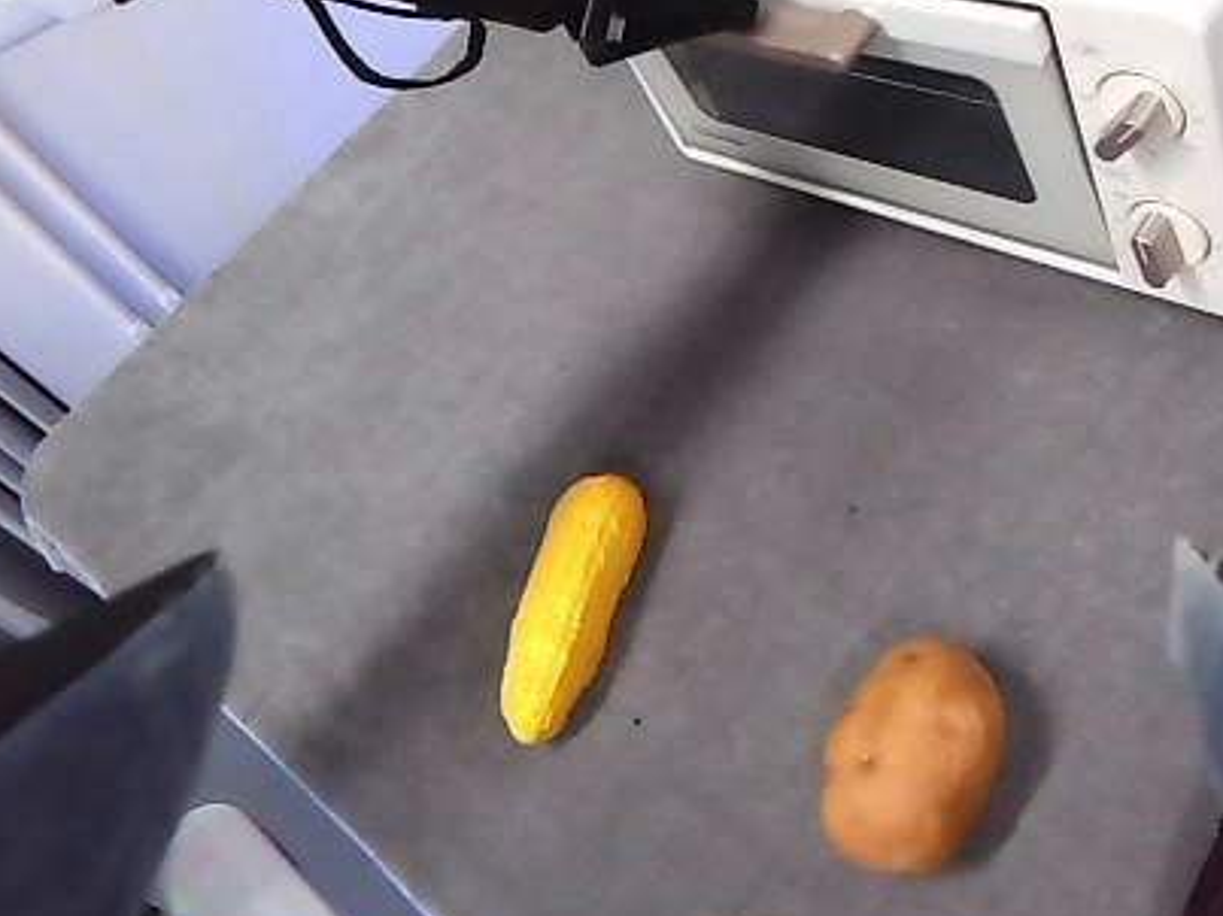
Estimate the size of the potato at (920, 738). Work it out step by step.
True span ≈ 8.9 cm
Edges: (859, 862), (965, 650)
Apparent span = √((965 − 859)² + (862 − 650)²) = 237 px
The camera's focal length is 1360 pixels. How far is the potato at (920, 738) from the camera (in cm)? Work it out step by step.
Distance from the camera = focal length × true span / apparent span = 1360 × 8.9 / 237 = 51.1 cm
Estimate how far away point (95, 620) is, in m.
0.109
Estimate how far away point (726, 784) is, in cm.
58.4
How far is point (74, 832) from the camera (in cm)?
10.0
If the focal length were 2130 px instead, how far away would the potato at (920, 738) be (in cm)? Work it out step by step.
Distance from the camera = focal length × true span / apparent span = 2130 × 8.9 / 237 = 80.0 cm
